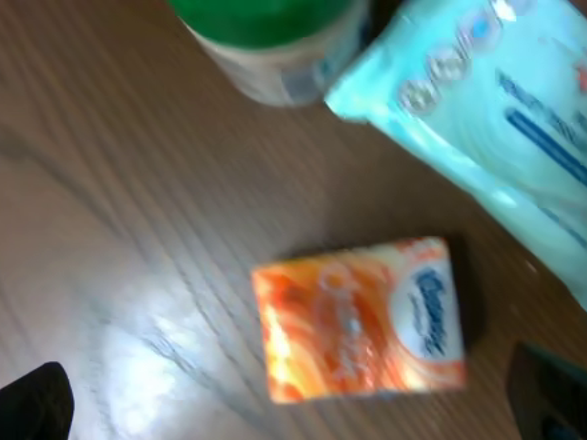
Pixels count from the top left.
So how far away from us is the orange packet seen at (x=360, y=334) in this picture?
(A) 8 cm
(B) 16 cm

B

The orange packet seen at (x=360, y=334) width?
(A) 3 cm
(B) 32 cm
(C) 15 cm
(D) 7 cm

D

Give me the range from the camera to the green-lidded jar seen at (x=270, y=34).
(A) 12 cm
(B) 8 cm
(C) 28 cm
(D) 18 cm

A

